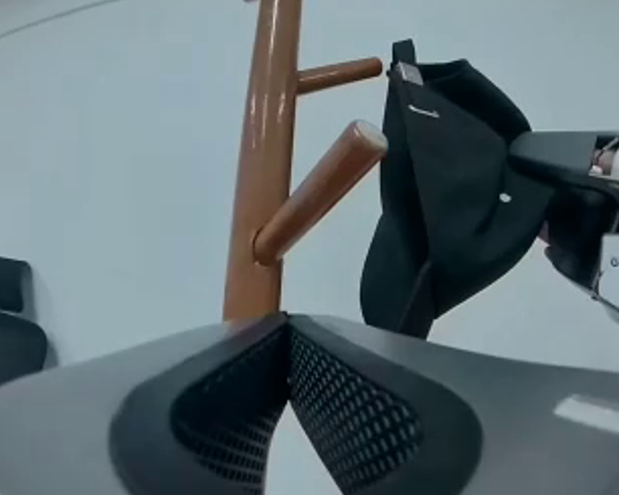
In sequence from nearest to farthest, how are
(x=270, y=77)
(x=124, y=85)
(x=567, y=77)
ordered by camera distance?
1. (x=270, y=77)
2. (x=567, y=77)
3. (x=124, y=85)

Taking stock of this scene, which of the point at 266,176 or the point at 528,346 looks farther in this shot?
the point at 528,346

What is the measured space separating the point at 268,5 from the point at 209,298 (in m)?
0.656

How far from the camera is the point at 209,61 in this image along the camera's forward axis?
0.733m

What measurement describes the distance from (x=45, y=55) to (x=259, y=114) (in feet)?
4.596

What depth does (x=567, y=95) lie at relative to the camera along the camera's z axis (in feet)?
2.057

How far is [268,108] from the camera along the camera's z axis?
0.511 feet

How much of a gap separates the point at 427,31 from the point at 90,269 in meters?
1.156

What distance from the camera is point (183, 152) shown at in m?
0.732

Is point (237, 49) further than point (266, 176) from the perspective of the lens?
Yes

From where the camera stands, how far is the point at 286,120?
15.9 cm

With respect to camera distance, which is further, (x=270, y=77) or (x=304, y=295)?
(x=304, y=295)

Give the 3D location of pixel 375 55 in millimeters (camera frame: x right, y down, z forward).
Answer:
(182, -493, 684)

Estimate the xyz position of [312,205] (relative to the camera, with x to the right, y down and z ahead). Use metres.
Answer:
(0.001, -0.018, 0.132)

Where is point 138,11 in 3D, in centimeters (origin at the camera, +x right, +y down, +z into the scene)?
(-61.6, -81.1, 77.0)

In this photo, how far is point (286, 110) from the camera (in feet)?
0.521

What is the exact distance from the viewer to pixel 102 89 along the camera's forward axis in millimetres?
771

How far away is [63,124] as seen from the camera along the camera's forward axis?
785mm

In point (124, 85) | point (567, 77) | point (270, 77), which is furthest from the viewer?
point (124, 85)

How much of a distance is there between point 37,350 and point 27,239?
36.3cm

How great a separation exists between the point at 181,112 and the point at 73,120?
42.7 cm

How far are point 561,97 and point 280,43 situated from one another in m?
0.885

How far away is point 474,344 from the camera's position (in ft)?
2.126
